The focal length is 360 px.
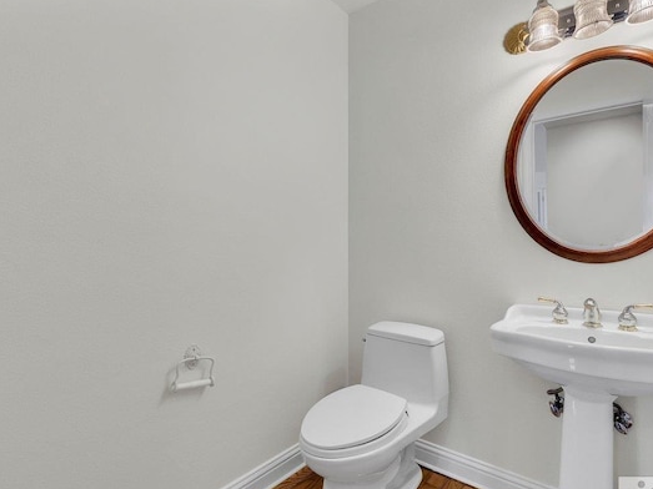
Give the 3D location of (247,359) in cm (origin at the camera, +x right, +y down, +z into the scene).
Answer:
(-34, 51, 158)

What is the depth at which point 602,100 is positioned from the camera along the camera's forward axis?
1.32 m

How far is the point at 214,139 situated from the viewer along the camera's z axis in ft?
4.82

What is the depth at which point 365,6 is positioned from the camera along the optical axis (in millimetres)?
2016

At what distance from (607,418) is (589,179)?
2.90 feet

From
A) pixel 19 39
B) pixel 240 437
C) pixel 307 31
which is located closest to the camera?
pixel 19 39

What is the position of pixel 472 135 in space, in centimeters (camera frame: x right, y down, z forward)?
(68, -51, 162)

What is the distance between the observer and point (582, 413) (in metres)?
1.14

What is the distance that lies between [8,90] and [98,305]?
2.10 ft

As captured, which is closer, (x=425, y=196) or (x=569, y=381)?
(x=569, y=381)

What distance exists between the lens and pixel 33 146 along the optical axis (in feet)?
3.47

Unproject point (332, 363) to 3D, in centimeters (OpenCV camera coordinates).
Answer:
(4, 67, 200)

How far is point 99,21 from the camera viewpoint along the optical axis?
117cm

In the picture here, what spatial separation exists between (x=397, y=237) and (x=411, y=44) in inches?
39.6

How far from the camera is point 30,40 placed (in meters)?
1.05

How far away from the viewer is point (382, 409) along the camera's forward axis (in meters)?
1.41

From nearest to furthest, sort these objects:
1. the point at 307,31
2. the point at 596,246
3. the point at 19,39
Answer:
the point at 19,39
the point at 596,246
the point at 307,31

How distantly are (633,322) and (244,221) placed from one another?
5.06 ft

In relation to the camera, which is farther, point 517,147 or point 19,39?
point 517,147

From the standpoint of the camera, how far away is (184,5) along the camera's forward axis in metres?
1.38

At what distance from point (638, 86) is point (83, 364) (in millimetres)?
2132

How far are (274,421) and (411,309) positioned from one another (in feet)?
2.82

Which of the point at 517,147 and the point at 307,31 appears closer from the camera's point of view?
the point at 517,147
